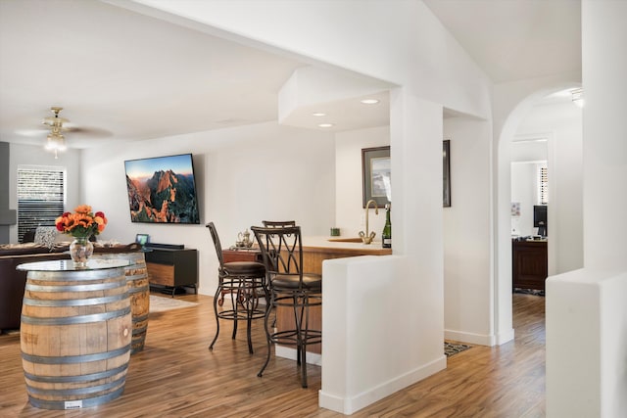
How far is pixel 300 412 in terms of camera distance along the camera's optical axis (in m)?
3.46

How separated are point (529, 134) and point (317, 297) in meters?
5.23

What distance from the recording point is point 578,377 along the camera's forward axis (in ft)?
7.67

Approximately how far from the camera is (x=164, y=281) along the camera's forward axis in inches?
328

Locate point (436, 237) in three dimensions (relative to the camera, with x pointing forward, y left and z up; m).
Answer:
(4.42, -0.95, -0.22)

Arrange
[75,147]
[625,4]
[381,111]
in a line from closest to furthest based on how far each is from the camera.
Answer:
[625,4], [381,111], [75,147]

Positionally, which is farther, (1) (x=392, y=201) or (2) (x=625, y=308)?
(1) (x=392, y=201)

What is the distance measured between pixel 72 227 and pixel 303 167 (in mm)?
3553

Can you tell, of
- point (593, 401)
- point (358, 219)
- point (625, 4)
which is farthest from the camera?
point (358, 219)

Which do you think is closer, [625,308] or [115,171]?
[625,308]

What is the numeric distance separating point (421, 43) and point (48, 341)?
10.8 feet

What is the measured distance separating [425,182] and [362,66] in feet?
3.61

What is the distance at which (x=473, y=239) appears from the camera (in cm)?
534

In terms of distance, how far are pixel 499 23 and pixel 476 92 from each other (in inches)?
30.5

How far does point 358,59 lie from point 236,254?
3.95 m

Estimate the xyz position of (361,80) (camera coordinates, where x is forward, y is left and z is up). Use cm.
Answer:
(418, -35, 94)

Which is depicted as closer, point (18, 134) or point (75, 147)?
point (18, 134)

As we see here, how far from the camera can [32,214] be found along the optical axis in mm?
10148

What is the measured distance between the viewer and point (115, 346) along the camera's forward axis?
11.8ft

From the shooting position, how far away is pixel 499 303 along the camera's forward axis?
531 cm

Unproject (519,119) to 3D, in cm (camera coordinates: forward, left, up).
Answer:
(558, -201, 87)

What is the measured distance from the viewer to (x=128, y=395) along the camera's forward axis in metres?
3.77

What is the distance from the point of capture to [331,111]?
4.98 meters
